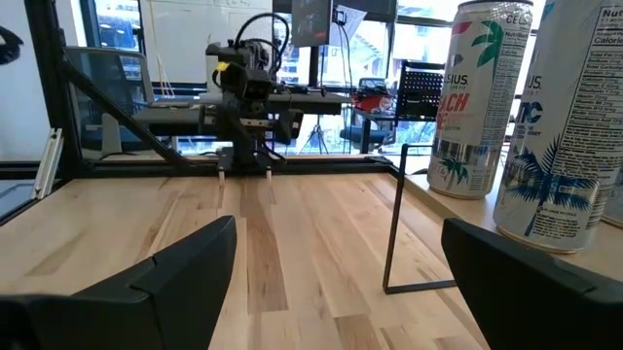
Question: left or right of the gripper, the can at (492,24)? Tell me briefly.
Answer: Confirmed: right.

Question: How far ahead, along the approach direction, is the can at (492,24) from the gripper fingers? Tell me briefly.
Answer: Around 16.1 centimeters forward.

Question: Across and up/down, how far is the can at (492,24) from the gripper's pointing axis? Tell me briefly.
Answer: You'd move 11.9 centimeters right and 7.9 centimeters up.

